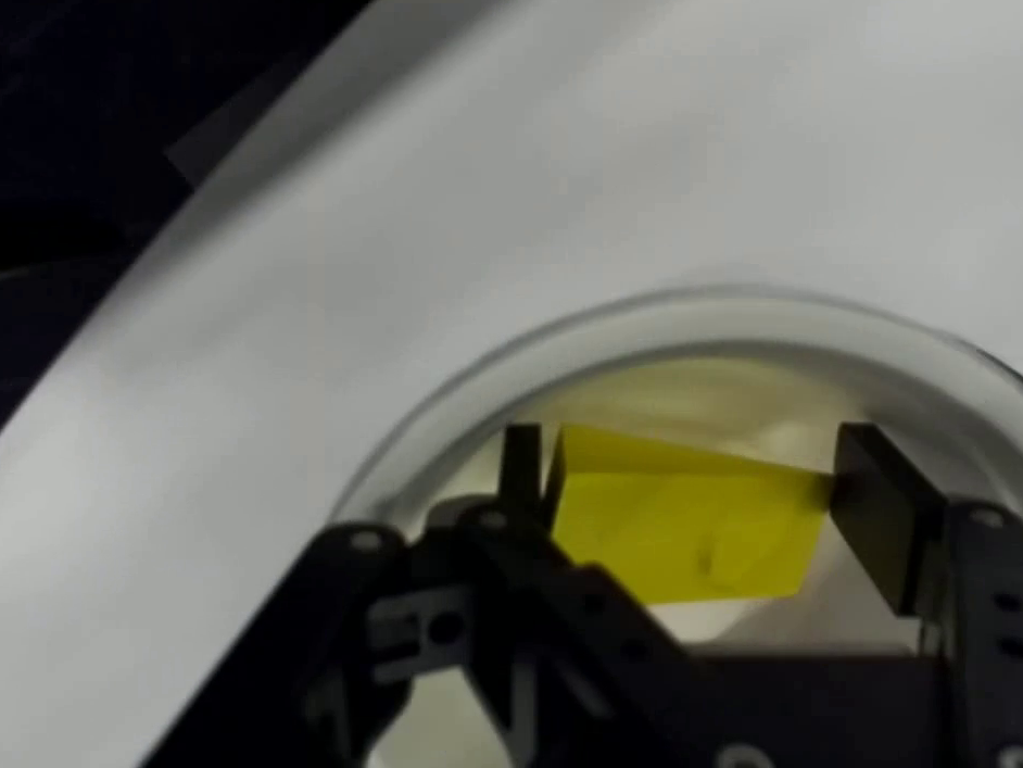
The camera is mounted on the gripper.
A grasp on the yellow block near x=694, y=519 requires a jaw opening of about 3 centimetres.
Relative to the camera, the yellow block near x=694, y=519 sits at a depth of 16 centimetres.
